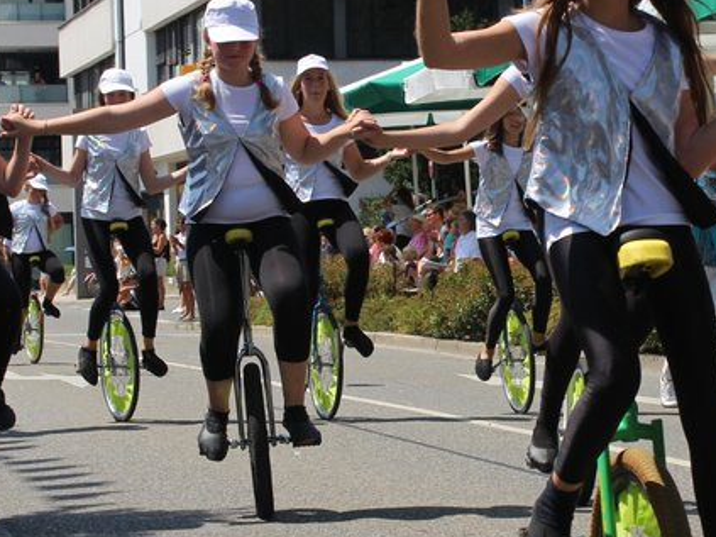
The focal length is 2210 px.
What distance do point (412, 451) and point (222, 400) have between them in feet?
8.08

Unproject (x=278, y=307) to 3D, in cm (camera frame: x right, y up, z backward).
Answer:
(-33, -16, -930)

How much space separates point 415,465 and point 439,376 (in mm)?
7307

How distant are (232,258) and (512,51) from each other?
4.39m

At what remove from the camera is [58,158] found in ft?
260

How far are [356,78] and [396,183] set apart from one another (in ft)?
20.6

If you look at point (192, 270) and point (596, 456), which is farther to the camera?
point (192, 270)

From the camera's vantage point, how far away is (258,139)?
9.46 metres

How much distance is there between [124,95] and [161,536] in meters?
4.94

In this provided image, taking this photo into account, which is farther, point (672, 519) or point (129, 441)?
point (129, 441)

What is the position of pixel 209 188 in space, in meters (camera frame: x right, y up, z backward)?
(-0.63, 0.34, -9.42)

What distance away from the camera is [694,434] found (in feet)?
16.4

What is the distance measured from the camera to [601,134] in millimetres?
5135

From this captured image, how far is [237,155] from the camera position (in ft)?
30.9

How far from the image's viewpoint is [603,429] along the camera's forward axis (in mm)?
4986

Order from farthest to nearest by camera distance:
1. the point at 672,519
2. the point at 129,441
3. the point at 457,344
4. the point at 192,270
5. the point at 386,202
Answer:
the point at 386,202, the point at 457,344, the point at 129,441, the point at 192,270, the point at 672,519

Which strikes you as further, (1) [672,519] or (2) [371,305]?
(2) [371,305]

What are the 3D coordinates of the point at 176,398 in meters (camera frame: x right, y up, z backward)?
(-1.34, -0.97, -16.57)

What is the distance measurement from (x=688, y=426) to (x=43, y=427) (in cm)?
981

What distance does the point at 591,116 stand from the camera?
5.16 meters

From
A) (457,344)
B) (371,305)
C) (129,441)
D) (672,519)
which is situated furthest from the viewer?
(371,305)

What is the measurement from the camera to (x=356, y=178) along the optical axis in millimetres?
12497

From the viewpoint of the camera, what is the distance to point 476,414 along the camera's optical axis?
46.5 feet
